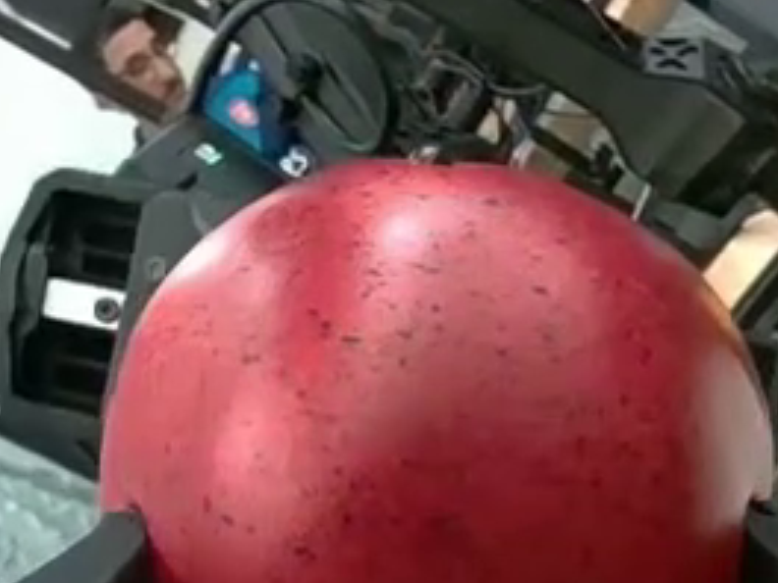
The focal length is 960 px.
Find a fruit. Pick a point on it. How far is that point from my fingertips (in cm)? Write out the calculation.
Where the fingertips would meet: at (465, 562), depth ≈ 10.9 cm
Fruit: at (440, 431), depth ≈ 8.5 cm
Ahead = object depth − fingertip depth = 8.5 − 10.9 = -2.4 cm
Right of the fingertips ≈ -0.4 cm
Down from the fingertips ≈ -1.6 cm
Straight-line distance = √(ahead² + right² + down²) = √((-2.4)² + (-0.4)² + (-1.6)²) = 2.9 cm
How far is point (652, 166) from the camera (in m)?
0.533
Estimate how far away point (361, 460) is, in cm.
8.5
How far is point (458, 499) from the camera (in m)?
0.085
